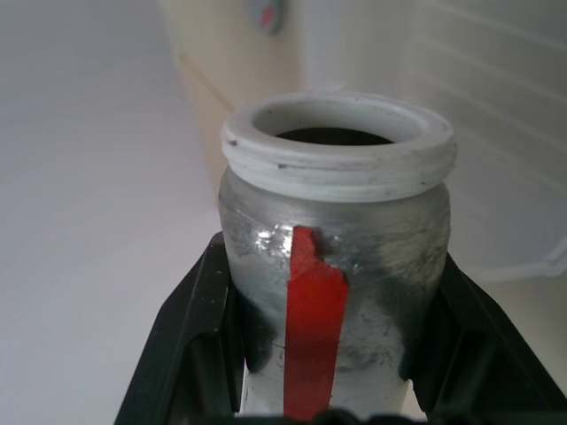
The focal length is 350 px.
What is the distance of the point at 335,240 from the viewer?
2.16 inches

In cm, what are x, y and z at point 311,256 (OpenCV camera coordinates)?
(0.4, 0.7, 5.5)

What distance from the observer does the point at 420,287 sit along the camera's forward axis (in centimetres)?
6.2

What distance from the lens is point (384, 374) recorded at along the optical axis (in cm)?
6.9

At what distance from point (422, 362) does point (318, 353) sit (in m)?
0.025

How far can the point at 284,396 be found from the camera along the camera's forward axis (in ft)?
0.231

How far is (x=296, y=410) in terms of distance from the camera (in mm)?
72

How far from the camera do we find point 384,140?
0.070 meters

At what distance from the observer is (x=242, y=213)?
0.198ft

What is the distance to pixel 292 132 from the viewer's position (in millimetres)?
72

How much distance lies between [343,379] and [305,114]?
0.053m

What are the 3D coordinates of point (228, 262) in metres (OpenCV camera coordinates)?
(-0.012, 0.010, 0.074)

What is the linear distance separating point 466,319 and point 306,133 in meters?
0.047

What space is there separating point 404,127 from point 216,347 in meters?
0.054

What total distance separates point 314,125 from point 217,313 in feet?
0.138

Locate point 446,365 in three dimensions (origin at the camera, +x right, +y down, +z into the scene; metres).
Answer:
(0.030, 0.028, 0.065)

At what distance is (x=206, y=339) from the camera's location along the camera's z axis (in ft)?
0.194

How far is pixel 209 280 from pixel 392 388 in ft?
0.147
